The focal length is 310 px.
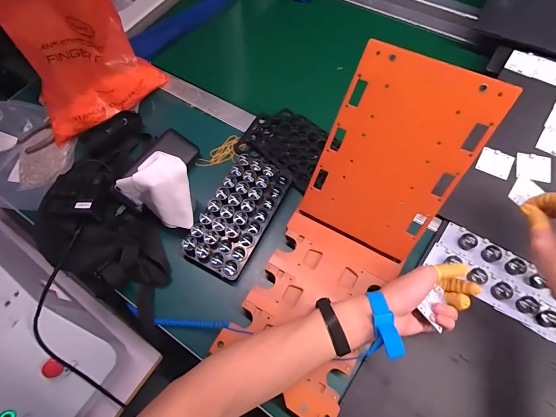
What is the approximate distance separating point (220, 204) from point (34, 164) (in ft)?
1.189

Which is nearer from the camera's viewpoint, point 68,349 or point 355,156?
point 355,156

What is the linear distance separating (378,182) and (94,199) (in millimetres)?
420

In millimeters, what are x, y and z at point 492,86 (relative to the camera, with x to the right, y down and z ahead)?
(217, -124, 329)

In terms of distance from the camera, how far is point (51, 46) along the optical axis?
0.450m

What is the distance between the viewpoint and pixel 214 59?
1.187 m

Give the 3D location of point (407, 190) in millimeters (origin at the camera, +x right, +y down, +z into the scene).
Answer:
(159, -23, 395)

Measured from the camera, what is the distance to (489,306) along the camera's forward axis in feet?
1.447

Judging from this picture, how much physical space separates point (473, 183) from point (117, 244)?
2.174 ft

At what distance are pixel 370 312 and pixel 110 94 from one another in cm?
54.8

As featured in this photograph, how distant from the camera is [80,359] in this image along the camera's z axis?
0.484 metres

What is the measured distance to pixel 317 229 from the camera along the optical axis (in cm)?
47.0

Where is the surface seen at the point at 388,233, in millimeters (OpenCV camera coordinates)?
(147, 33, 428)

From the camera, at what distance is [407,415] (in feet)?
1.299

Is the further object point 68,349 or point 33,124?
point 33,124

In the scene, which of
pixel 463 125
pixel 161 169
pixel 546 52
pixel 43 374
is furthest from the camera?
pixel 546 52

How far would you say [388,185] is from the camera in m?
0.404

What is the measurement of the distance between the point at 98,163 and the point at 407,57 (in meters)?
0.490

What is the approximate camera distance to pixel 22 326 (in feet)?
1.483

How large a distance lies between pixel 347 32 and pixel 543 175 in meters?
0.587

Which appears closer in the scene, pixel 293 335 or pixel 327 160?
pixel 293 335

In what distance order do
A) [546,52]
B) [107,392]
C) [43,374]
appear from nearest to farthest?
1. [43,374]
2. [107,392]
3. [546,52]

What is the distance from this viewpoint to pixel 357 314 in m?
0.368
